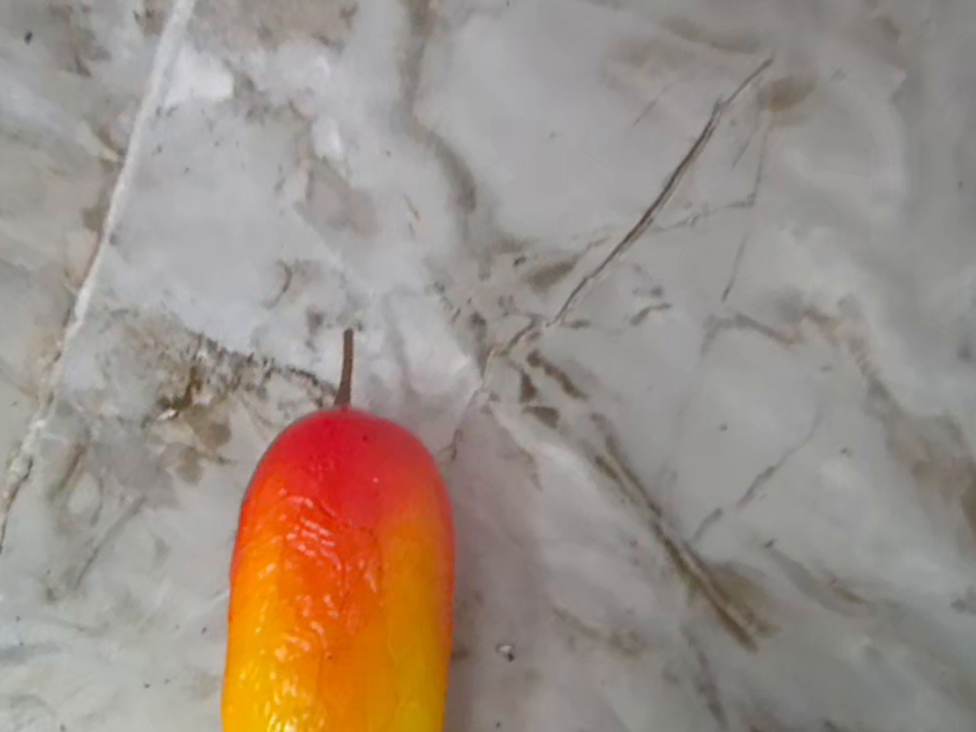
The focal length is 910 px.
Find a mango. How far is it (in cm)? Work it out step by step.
Pixel: (336, 639)
Edge pixels: (229, 606), (454, 617)
Span in the image = √((454 − 229)² + (617 − 606)²) = 225 px
Real span ≈ 4.0 cm
Distance = focal length × real span / span in the image = 910 × 4.0 / 225 = 16.2 cm
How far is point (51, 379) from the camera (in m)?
0.21
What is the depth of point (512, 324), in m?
0.22
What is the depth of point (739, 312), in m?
0.22
